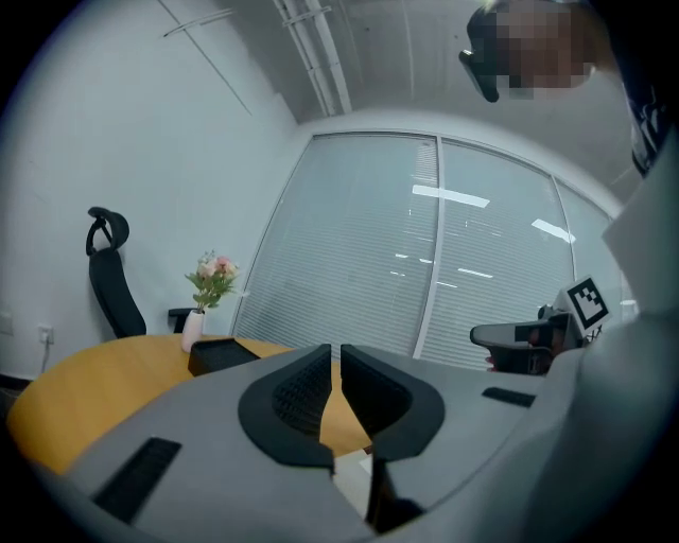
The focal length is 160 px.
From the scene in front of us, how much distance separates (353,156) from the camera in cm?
105.2

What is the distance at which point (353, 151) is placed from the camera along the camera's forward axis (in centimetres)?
106.8

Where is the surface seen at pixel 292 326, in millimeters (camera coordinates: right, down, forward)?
(-262, 324, 860)

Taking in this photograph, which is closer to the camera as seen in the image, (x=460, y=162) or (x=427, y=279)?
(x=427, y=279)

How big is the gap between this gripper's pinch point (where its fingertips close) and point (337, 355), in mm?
753

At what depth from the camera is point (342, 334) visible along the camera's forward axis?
785 mm

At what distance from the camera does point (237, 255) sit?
3.463 ft

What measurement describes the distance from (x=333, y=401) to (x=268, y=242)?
0.987 m

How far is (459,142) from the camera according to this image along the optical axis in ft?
2.820

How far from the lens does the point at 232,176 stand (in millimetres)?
917

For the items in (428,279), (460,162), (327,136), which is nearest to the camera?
(428,279)

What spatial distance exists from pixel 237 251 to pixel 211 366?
99.6 cm

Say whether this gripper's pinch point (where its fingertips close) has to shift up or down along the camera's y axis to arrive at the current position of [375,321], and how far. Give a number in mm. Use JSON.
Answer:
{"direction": "down", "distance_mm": 209}

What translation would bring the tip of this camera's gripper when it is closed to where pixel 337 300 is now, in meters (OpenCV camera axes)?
(-0.012, 0.113, 0.723)

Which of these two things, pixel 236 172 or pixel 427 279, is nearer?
pixel 427 279

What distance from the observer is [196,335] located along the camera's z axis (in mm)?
334

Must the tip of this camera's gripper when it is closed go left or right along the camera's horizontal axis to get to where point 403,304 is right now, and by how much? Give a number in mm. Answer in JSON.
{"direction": "right", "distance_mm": 313}

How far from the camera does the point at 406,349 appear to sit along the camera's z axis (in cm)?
69.3

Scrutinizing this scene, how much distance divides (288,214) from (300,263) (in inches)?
15.27

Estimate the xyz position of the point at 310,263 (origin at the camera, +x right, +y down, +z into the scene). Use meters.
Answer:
(-0.165, -0.033, 0.925)

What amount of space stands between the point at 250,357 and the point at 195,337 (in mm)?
168

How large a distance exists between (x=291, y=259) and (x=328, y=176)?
0.651m

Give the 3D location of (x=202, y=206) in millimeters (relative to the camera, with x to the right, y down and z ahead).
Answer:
(-846, -391, 779)

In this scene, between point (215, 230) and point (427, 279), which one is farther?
point (215, 230)

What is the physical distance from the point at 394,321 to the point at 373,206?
0.662 meters

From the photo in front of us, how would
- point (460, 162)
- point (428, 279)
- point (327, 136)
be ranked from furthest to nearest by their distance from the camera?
point (327, 136), point (460, 162), point (428, 279)

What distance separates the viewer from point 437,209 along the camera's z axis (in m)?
0.805
